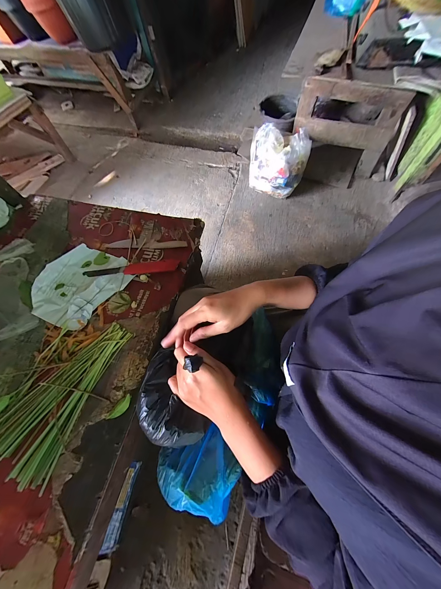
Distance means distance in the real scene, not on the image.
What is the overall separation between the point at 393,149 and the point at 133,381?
1.71 m

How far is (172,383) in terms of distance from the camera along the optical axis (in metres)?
0.35

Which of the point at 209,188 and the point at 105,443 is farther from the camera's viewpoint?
the point at 209,188

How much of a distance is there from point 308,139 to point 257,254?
2.305ft

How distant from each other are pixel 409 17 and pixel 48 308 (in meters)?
1.67

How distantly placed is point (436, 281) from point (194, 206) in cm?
147.4

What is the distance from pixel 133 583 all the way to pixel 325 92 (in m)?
2.27

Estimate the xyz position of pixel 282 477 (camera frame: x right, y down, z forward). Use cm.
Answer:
(8.1, 23.7, 28.3)

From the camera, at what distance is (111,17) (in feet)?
4.48

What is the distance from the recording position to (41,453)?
0.40 metres

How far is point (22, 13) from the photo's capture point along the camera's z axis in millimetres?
1476

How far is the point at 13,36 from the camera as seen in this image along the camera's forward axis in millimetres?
1615

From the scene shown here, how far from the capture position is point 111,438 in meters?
0.41

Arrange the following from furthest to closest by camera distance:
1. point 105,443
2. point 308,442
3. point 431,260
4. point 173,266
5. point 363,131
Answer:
point 363,131
point 173,266
point 105,443
point 308,442
point 431,260

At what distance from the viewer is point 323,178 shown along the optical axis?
1.43 m

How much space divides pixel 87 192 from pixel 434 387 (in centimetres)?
200.3

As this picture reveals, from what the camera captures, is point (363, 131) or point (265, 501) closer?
point (265, 501)

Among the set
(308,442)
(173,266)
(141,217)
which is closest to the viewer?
(308,442)

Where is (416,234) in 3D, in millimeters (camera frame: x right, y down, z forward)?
(187, -58, 209)

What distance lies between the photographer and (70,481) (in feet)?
1.27

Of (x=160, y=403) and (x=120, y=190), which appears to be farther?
(x=120, y=190)

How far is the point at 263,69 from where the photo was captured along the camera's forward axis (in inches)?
73.11

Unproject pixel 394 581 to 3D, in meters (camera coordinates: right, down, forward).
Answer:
(0.122, 0.201, 0.153)
